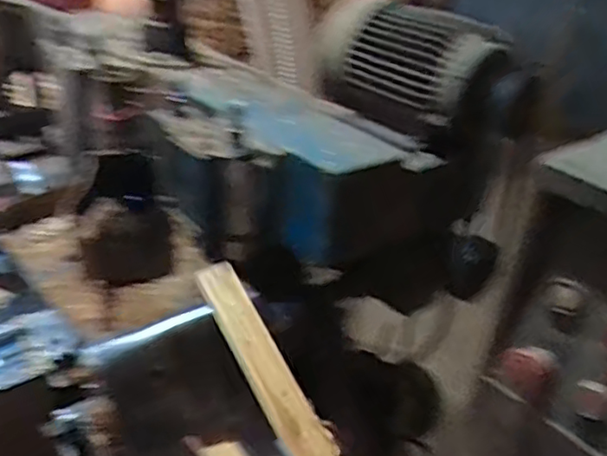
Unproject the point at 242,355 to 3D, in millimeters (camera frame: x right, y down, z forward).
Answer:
(-63, 130, 652)

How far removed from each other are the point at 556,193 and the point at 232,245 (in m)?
0.409

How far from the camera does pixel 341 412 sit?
1.252 m

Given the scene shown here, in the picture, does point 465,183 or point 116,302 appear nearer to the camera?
point 116,302

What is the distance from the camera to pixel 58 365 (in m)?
0.893

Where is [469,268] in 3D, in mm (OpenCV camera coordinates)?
(253, 62, 990)

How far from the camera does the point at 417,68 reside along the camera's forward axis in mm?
889

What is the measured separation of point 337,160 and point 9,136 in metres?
1.026

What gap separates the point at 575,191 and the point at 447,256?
19.73 inches

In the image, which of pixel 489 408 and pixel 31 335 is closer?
pixel 489 408

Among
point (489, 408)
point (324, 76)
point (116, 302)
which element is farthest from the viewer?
point (324, 76)

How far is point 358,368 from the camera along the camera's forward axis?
1.231m

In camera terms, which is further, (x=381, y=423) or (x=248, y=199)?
(x=381, y=423)

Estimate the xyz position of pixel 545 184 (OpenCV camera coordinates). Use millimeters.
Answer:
(201, -36, 546)

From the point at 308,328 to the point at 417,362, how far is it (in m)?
0.298

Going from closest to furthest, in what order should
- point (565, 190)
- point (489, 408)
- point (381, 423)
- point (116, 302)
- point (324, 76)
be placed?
point (565, 190) → point (489, 408) → point (116, 302) → point (324, 76) → point (381, 423)

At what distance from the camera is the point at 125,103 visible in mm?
834

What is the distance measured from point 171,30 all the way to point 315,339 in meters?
0.627

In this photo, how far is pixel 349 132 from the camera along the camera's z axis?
3.159 feet

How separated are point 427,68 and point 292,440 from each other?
20.53 inches

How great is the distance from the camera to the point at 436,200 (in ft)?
3.541

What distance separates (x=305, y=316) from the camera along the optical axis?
124.2 cm

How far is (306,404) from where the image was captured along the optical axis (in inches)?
25.40
